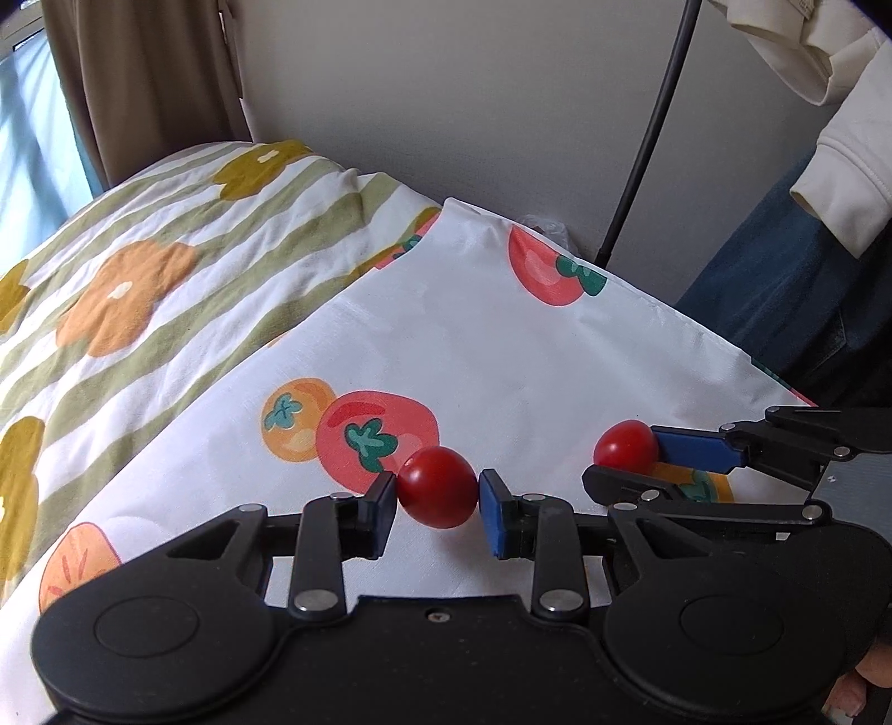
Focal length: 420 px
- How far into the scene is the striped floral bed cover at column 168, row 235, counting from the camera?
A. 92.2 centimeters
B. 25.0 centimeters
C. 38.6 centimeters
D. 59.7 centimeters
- D. 59.7 centimeters
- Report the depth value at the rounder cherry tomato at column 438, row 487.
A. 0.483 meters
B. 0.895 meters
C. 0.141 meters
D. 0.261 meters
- C. 0.141 meters
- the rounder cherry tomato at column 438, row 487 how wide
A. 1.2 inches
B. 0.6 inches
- A. 1.2 inches
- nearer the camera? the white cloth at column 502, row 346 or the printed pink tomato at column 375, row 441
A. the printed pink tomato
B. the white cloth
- A. the printed pink tomato
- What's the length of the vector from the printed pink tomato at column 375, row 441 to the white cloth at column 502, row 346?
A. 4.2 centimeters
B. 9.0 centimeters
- B. 9.0 centimeters
